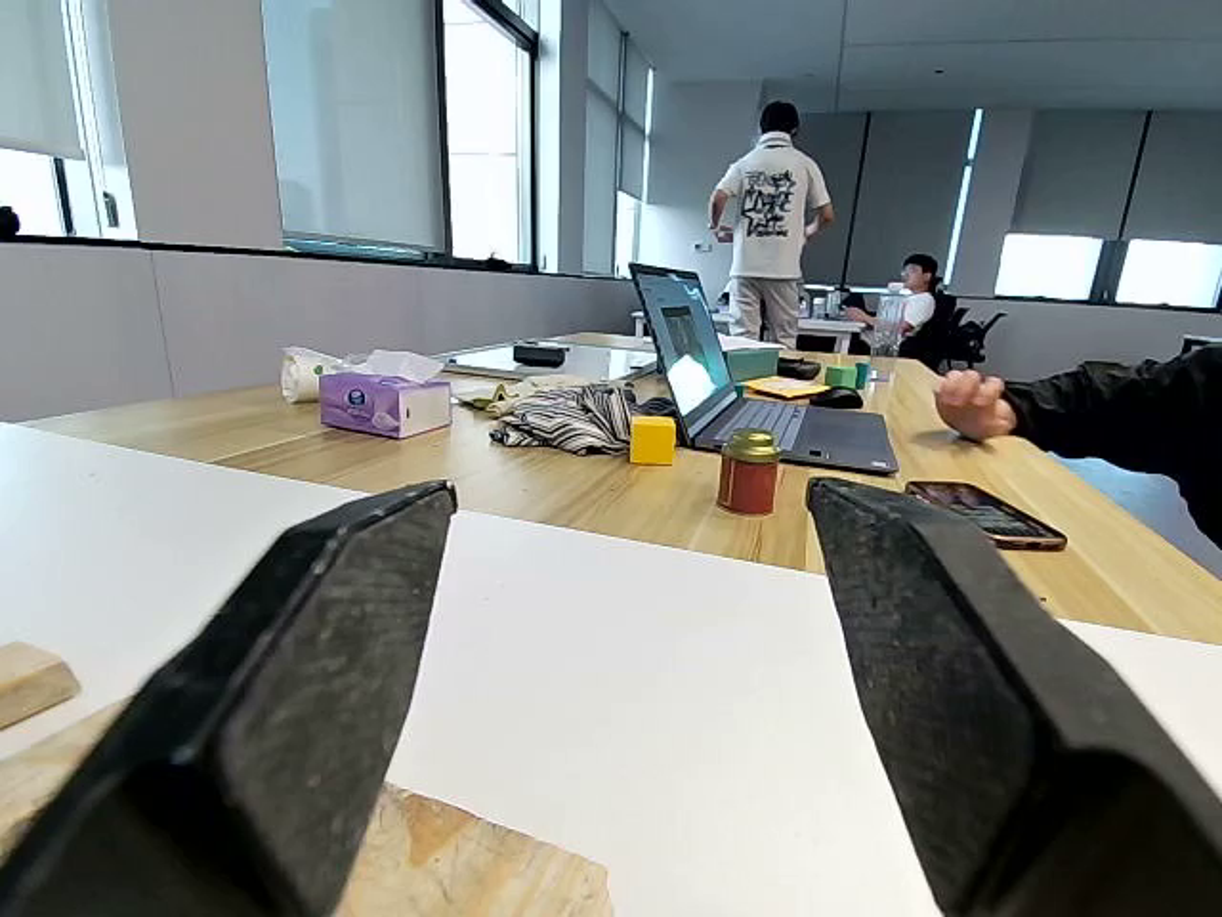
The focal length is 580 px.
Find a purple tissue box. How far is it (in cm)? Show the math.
Location: (384, 405)
Opposite edges: (381, 434), (387, 377)
Size in pixels = √((387 - 381)² + (434 - 377)²) = 57 px
Physical size ≈ 6.7 cm
Distance from the camera = focal length · physical size / size in pixels = 580 · 6.7 / 57 = 68.2 cm
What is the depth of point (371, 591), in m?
0.07
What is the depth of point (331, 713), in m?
0.06
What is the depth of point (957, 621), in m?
0.06
